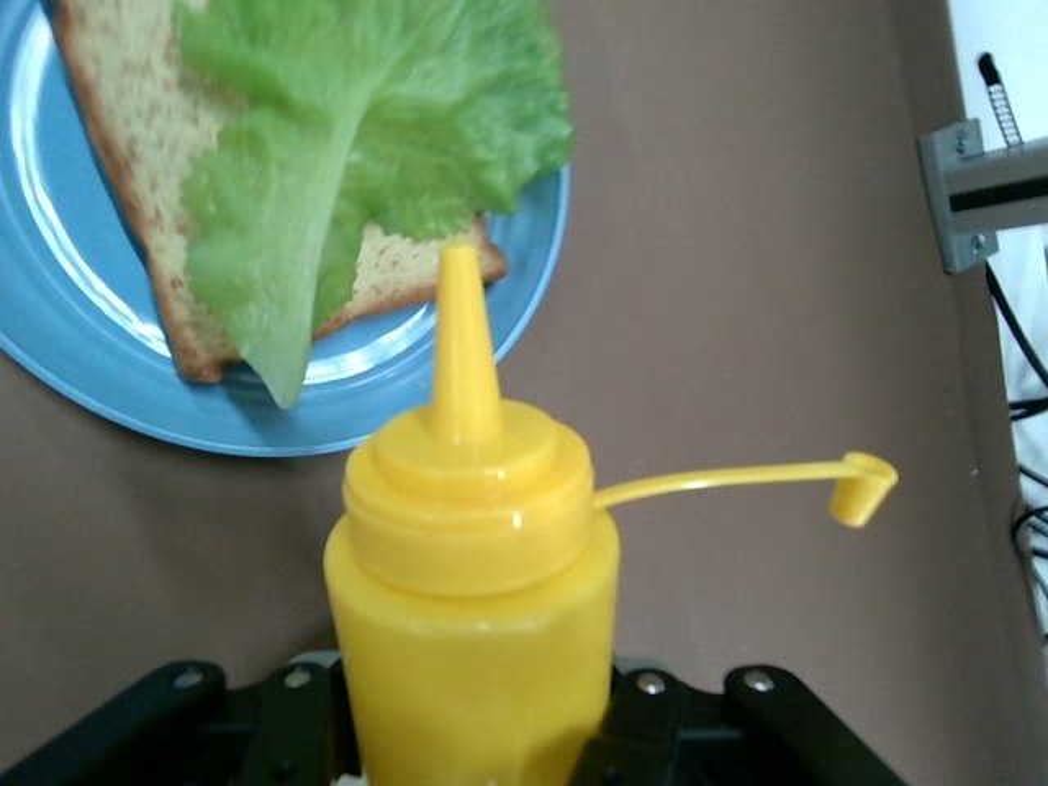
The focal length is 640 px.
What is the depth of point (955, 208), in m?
0.36
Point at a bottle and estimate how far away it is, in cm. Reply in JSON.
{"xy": [470, 555], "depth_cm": 8.5}
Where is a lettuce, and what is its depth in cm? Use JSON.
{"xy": [405, 115], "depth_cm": 20.0}
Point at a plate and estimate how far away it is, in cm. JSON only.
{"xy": [77, 311], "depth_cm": 19.7}
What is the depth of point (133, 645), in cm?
22.3
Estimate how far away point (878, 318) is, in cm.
36.0
